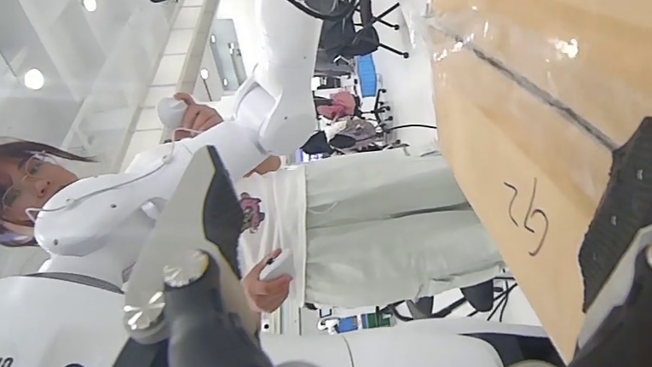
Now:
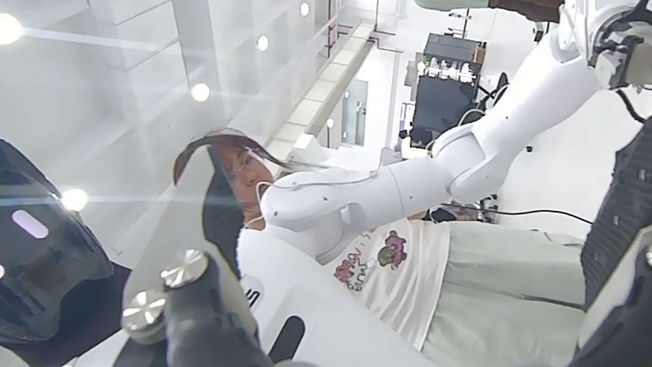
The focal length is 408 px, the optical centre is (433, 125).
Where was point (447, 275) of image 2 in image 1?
[310, 221]
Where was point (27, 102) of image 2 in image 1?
out of view
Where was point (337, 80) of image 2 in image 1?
[195, 26]
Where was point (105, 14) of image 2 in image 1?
out of view
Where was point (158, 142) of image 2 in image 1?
hidden
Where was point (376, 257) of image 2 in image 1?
hidden
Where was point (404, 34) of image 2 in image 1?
out of view
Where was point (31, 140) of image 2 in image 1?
out of view
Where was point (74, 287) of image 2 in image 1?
out of view
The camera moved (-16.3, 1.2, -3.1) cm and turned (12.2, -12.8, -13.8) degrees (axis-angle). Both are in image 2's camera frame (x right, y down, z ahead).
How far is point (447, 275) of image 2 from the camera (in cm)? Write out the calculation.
Match in image 1: (310, 221)
Lens distortion: small
Without the rotation = (310, 221) rotated by (-12.2, 12.8, 13.8) degrees = (369, 288)
Parallax in x = 369 - 447 = -78 px
Pixels from centre = 369 - 433 = -64 px
Depth = (focal length * move right - pixels from centre * move ahead) / parallax = (408 * (-16.3) - (-64) * (-3.1)) / (-78) = (-6650.4 - 198.4) / (-78) = -6848.8 / (-78) = 87.8 cm
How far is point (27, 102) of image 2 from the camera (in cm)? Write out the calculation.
Match in image 1: out of view, so can't triangulate
Estimated depth ≈ 300.7 cm
